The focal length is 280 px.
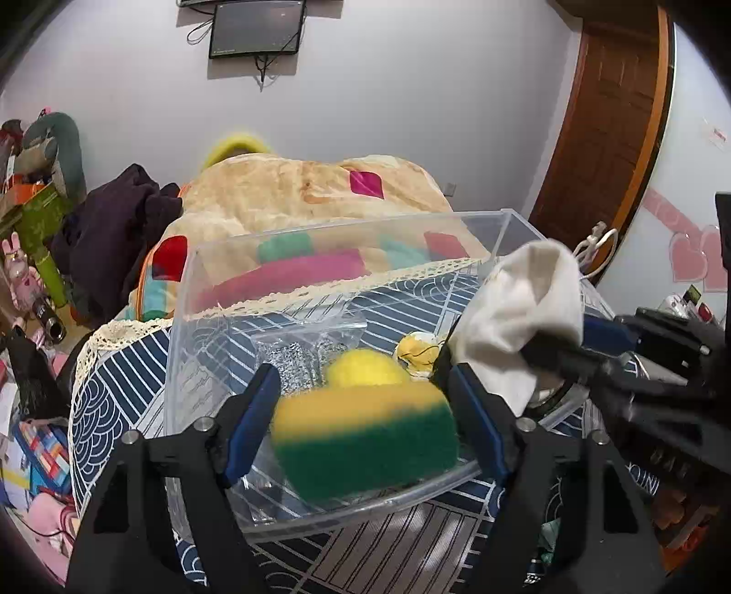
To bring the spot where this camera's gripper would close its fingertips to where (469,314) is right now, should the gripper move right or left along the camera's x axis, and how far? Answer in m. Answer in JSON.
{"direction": "right", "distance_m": 0.048}

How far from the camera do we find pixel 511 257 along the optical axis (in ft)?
0.420

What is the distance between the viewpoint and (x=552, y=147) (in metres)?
1.613

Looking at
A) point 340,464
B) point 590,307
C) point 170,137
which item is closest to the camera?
point 340,464

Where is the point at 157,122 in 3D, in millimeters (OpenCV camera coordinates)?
(-974, -811, 845)

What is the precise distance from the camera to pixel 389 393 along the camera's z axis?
4.08 inches

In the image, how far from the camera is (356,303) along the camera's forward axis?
22.7 centimetres

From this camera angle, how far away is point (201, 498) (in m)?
0.043

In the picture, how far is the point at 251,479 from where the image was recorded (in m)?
0.124

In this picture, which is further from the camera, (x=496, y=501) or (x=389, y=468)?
(x=496, y=501)

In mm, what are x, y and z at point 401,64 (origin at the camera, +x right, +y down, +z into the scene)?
(179, -1177, 1060)

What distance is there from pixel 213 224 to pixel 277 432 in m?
0.490

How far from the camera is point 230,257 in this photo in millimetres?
163

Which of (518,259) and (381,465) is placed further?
(518,259)

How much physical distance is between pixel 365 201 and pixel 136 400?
0.535 meters

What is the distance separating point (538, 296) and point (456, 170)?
1.802m

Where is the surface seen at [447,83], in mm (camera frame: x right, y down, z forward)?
(451, -1182, 1190)

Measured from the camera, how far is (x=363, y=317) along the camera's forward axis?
0.711ft

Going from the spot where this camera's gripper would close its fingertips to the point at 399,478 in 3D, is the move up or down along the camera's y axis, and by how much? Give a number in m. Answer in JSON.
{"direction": "down", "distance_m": 0.029}

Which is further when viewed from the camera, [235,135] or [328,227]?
[235,135]

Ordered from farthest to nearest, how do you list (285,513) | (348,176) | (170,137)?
(170,137)
(348,176)
(285,513)

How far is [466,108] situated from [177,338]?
180.6cm

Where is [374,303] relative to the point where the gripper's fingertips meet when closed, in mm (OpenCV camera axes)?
(7, -29, 98)

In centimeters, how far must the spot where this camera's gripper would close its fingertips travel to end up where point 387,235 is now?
10.2

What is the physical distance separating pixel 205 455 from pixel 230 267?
0.445 feet

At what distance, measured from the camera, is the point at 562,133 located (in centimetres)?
148.3

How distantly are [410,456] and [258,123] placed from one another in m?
1.421
